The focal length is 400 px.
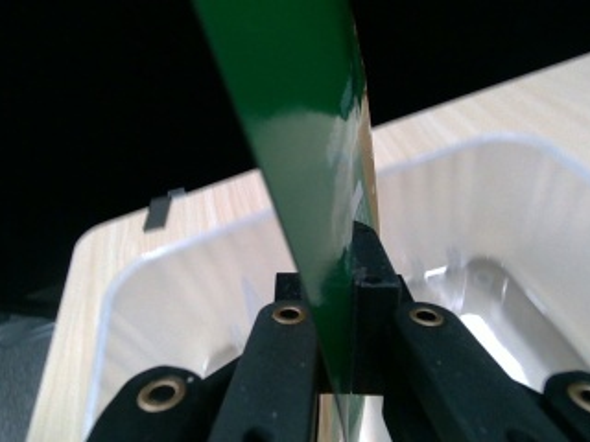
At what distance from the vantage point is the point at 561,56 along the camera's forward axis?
2.859ft

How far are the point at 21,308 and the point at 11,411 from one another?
0.273 m

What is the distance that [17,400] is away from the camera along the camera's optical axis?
1.087 meters

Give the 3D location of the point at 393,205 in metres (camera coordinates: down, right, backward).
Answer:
(-0.009, 0.056, -0.227)

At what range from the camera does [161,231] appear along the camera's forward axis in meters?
0.382

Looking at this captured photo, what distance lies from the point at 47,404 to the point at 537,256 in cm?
33.4

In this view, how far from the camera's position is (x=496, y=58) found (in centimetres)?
83.1

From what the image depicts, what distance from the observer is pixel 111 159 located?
82.9cm

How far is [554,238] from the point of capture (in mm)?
217

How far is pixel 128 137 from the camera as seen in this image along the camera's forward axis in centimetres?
80.1

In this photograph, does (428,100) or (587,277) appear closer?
(587,277)

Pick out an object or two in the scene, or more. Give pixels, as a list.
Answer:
- glossy green bag (305, 129)

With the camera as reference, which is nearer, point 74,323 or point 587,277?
point 587,277

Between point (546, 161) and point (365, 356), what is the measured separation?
17.9 cm

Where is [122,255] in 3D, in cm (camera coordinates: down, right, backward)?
(3.2, -16.0, -37.1)

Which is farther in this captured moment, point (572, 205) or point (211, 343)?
point (211, 343)

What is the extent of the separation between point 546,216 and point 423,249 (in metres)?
0.070

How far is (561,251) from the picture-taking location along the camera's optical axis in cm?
21.5
